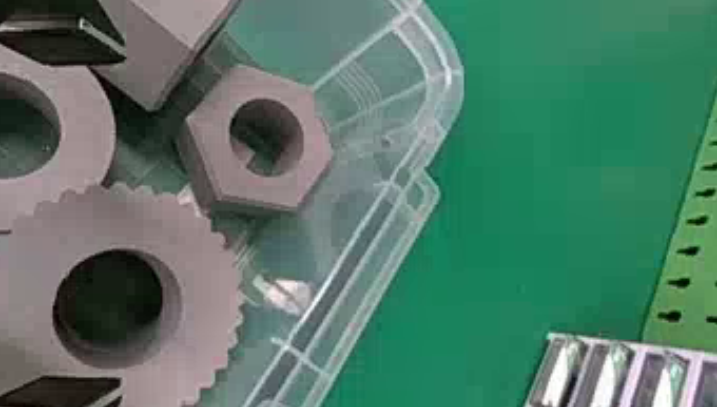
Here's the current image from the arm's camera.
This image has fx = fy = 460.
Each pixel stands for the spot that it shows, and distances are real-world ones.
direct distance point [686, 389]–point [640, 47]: 49 cm.
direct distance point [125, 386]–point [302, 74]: 23 cm.
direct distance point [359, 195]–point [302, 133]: 8 cm.
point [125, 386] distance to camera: 18 cm.
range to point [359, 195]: 24 cm.
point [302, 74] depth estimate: 33 cm.
